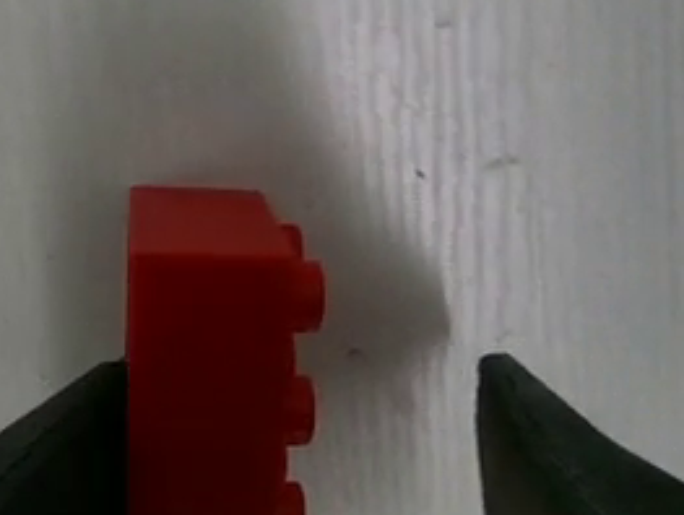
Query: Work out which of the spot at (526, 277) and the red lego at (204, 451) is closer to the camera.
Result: the red lego at (204, 451)
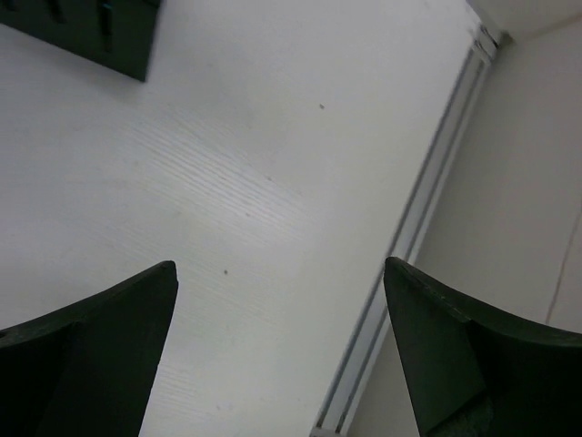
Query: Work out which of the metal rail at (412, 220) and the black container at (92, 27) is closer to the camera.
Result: the black container
